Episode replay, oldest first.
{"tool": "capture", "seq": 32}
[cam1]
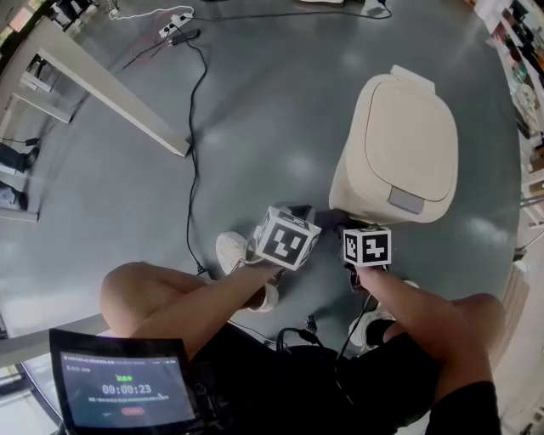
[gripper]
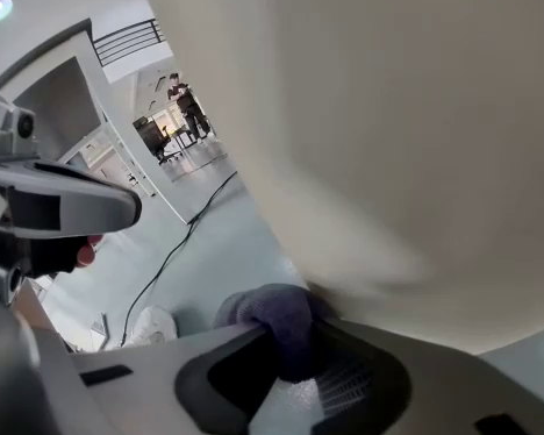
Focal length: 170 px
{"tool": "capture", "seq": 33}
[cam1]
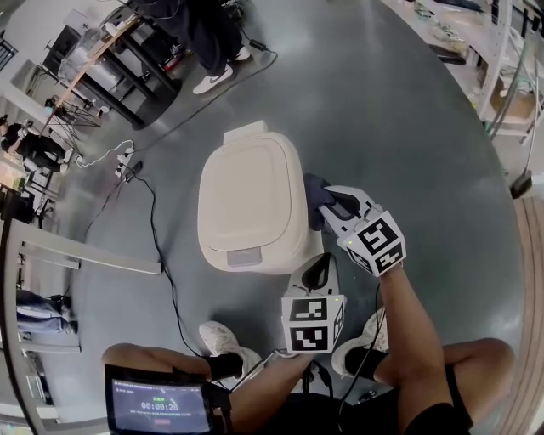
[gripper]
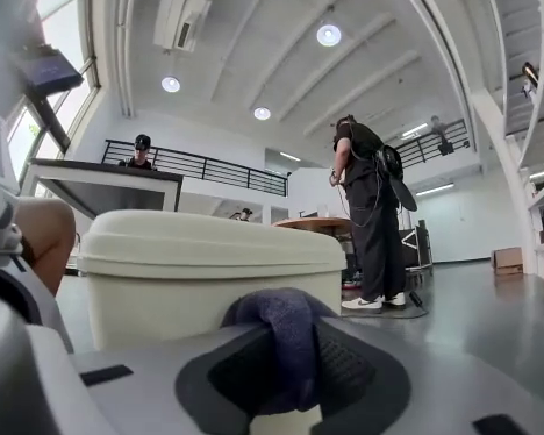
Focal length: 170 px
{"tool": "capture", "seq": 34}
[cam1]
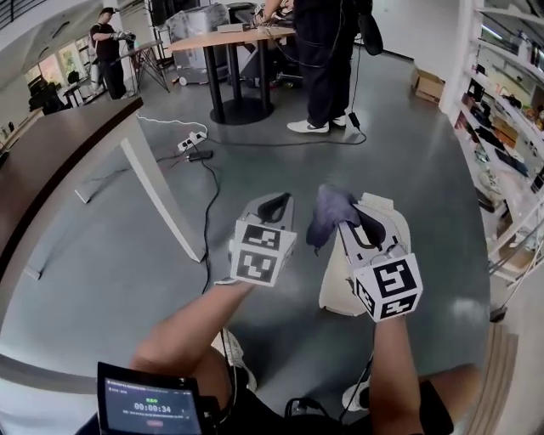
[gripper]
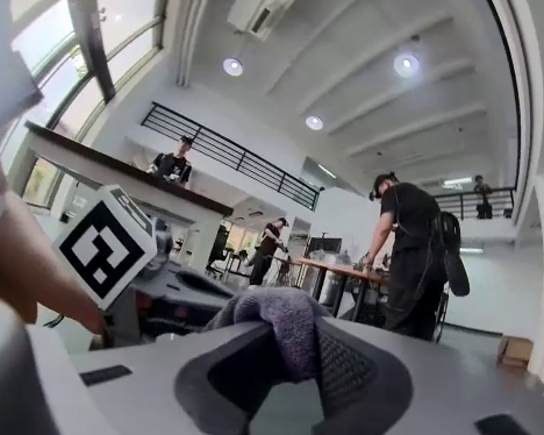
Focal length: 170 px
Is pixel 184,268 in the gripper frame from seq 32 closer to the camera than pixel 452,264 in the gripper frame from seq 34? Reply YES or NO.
YES
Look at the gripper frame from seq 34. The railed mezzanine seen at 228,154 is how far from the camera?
540.5 centimetres
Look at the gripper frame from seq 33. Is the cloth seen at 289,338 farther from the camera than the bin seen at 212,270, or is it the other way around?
the bin
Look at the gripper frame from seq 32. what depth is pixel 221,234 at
51.7 centimetres
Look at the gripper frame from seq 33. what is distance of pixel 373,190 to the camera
107.1 centimetres
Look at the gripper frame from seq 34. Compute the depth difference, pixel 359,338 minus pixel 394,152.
-543.6 centimetres
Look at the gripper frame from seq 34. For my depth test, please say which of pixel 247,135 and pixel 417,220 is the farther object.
pixel 247,135
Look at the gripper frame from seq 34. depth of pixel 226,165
535.6 centimetres
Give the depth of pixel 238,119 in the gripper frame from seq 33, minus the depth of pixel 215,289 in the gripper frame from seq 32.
609.3 centimetres
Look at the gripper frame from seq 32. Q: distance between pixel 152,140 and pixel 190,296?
375.5 centimetres
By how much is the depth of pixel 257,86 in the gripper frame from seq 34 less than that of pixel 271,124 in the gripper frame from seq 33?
162.1 centimetres
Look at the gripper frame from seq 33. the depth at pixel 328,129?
676.8 centimetres
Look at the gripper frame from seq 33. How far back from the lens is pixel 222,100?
586.7 centimetres
